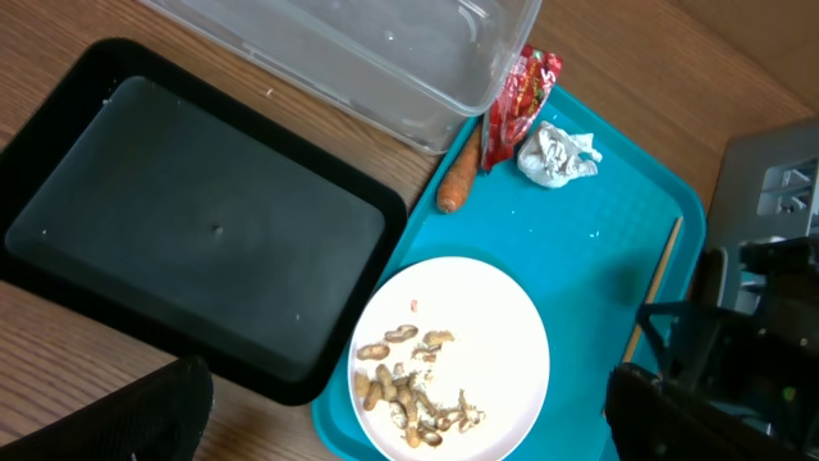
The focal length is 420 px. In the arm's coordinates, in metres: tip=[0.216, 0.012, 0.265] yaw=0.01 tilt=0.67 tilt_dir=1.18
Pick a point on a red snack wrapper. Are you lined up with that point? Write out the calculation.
Red snack wrapper: pixel (509, 117)
Spot straight below the gripper: (313, 317)
Offset right in the picture ≈ 0.174 m
Offset up in the picture ≈ 0.191 m
Picture right, in the arm's axes = (cos(yaw), sin(yaw)) = (cos(0.01), sin(0.01)) = (1.000, 0.010)
Picture up, in the arm's axes = (-sin(yaw), cos(yaw)) = (-0.010, 1.000)
Move = offset right × picture right + offset up × picture up = 0.174 × (1.000, 0.010) + 0.191 × (-0.010, 1.000) = (0.172, 0.193) m
New position = tip + move = (0.216, 0.012) + (0.172, 0.193) = (0.388, 0.205) m
Distance to move = √(0.172² + 0.193²) = 0.259 m
Lined up (within 0.02 m)? 0.259 ≥ 0.02, so no
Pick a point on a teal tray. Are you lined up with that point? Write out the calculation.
Teal tray: pixel (576, 237)
Spot straight below the gripper: (313, 317)
Offset right in the picture ≈ 0.264 m
Offset up in the picture ≈ 0.082 m
Picture right, in the arm's axes = (cos(yaw), sin(yaw)) = (cos(0.01), sin(0.01)) = (1.000, 0.010)
Picture up, in the arm's axes = (-sin(yaw), cos(yaw)) = (-0.010, 1.000)
Move = offset right × picture right + offset up × picture up = 0.264 × (1.000, 0.010) + 0.082 × (-0.010, 1.000) = (0.263, 0.085) m
New position = tip + move = (0.216, 0.012) + (0.263, 0.085) = (0.479, 0.097) m
Distance to move = √(0.263² + 0.085²) = 0.276 m
Lined up (within 0.02 m)? 0.276 ≥ 0.02, so no
